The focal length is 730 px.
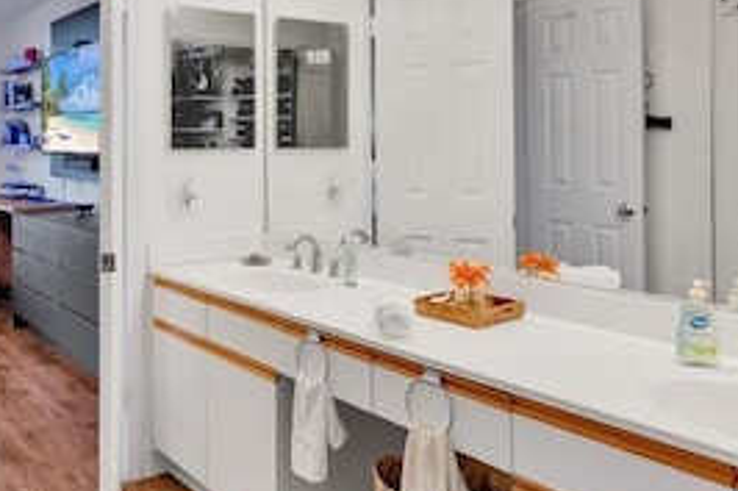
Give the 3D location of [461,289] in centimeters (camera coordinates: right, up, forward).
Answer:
(24, -11, 226)

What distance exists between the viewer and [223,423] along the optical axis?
245 centimetres

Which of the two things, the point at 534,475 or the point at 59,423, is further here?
the point at 59,423

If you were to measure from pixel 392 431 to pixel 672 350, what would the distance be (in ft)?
2.95

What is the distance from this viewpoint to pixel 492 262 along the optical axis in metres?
2.40

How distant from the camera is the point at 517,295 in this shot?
7.62 feet

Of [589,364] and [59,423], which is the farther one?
[59,423]

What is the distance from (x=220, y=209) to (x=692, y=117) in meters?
1.85

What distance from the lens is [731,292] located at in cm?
183

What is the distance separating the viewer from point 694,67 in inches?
61.2

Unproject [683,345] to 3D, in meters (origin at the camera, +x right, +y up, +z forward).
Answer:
(0.66, -0.20, 1.86)

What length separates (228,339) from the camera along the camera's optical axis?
94.4 inches

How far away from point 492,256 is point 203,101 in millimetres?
1274

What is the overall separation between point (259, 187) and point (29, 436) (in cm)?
153

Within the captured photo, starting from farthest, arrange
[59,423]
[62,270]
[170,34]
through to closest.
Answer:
[62,270], [59,423], [170,34]

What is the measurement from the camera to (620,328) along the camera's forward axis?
82.9 inches

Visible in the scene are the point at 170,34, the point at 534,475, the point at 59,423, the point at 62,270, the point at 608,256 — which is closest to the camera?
the point at 534,475

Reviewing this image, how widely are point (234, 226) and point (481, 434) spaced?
1.58 m

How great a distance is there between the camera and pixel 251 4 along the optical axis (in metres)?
2.95

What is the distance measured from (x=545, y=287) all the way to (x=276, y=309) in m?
0.77

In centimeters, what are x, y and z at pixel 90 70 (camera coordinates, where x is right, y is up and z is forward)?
(-191, 119, 459)

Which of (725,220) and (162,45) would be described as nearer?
(725,220)

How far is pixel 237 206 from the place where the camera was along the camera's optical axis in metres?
3.01
